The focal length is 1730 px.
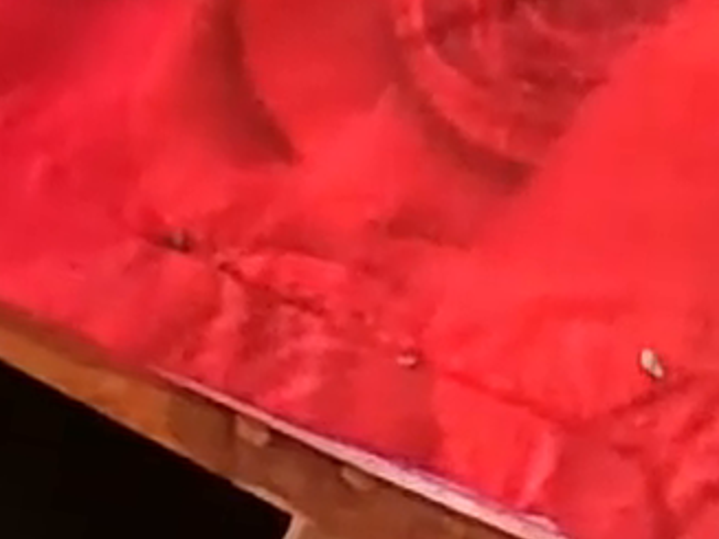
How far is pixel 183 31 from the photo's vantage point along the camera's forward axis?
24.9cm

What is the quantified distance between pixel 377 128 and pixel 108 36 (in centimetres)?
4.1

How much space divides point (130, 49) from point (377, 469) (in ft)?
0.230

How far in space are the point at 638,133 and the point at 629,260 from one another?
19 millimetres

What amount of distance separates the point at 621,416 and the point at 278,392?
0.050 meters

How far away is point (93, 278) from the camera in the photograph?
24.6cm

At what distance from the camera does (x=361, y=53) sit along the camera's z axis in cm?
25.2

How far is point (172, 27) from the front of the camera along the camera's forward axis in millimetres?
249

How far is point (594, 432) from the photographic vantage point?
0.249 metres

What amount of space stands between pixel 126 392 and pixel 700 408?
0.084m

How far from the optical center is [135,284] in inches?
9.69

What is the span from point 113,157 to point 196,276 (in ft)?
0.068

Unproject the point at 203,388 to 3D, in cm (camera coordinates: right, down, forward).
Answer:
(-2.2, 1.7, 24.9)

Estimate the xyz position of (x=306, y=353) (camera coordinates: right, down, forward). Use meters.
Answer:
(-0.007, 0.012, 0.247)

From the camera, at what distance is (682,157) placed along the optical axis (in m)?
0.256

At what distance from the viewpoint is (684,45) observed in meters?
0.256

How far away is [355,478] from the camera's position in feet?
0.824

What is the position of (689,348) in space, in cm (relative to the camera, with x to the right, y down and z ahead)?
(4.9, 1.2, 25.3)
